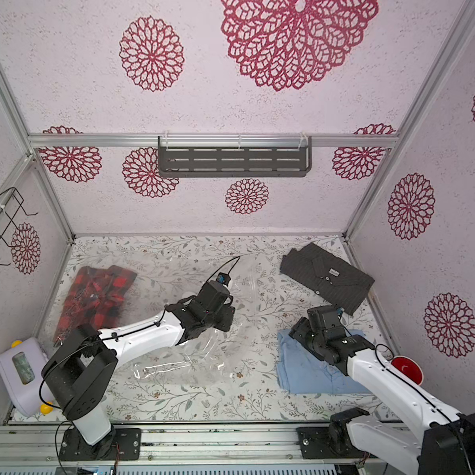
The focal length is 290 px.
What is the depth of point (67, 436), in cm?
76.4
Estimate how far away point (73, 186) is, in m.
1.092
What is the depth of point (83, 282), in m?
1.051
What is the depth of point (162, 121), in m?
0.917
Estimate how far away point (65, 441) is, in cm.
75.2
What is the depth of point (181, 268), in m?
1.134
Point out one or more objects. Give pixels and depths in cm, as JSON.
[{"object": "dark grey striped folded shirt", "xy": [321, 271], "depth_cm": 109.3}]
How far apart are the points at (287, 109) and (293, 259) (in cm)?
52.4
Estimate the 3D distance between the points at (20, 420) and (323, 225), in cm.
126.0
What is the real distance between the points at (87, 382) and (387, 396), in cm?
50.5
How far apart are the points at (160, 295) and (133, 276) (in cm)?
13.3
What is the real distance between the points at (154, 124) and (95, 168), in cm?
27.3
